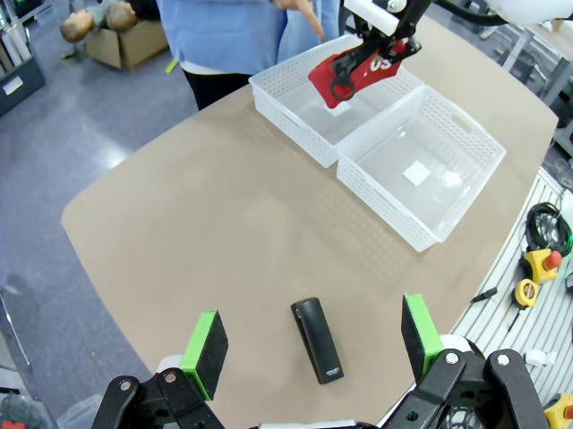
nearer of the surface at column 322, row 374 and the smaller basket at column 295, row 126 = surface at column 322, row 374
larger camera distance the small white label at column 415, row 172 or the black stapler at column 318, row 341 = small white label
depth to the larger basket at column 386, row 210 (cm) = 49.6
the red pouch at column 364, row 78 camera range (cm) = 49.7
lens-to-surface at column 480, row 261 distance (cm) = 50.1
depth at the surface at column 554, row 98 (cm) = 160.4
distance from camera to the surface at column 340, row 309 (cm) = 45.3
